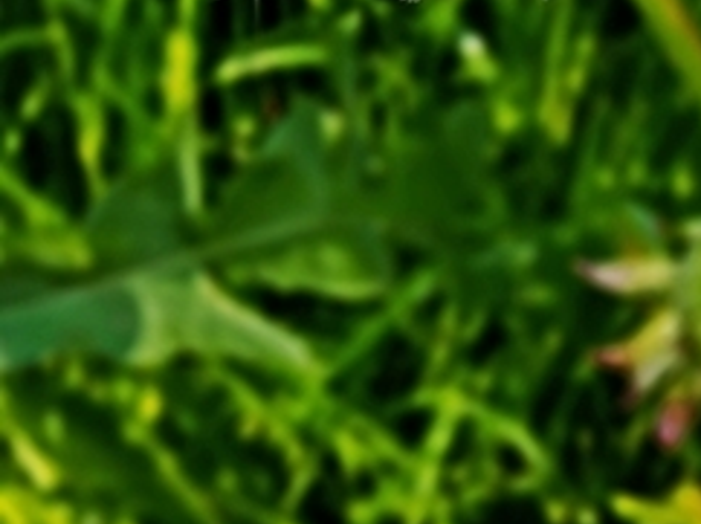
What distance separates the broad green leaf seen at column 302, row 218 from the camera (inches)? Maybe 12 inches.
